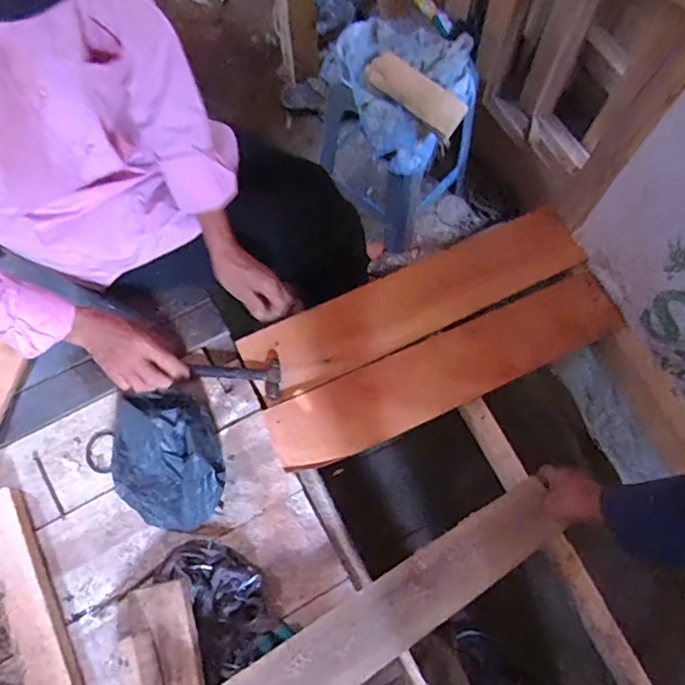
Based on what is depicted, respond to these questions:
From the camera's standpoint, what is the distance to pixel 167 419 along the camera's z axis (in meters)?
0.81

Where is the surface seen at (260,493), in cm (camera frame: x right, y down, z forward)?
(-12.4, 22.6, 82.3)

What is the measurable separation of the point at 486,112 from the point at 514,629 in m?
1.26

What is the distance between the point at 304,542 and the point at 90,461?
1.153ft

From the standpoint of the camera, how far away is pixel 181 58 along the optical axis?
28.45 inches

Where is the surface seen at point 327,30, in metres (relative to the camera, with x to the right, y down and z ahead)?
(-0.058, -1.221, 2.145)

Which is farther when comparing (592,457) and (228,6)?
(228,6)

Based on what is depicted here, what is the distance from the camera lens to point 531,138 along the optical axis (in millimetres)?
1524

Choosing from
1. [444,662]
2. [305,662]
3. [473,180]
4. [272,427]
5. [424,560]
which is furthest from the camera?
[473,180]

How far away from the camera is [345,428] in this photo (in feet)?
2.80

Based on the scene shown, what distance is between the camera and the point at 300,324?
927 mm

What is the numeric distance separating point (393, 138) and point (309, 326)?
621mm

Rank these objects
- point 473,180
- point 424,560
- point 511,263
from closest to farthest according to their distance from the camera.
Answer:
point 424,560
point 511,263
point 473,180

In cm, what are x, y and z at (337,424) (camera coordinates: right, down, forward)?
(-0.8, 12.7, 85.3)

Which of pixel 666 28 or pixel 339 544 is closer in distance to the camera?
pixel 339 544

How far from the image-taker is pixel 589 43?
1.29 metres

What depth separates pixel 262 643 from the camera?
0.72 metres

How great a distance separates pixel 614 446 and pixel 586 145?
839 mm

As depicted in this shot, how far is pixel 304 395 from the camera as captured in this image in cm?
86.1

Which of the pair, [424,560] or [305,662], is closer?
[305,662]

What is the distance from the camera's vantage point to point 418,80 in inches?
49.03

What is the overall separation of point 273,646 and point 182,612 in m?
0.13

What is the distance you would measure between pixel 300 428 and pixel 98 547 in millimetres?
339
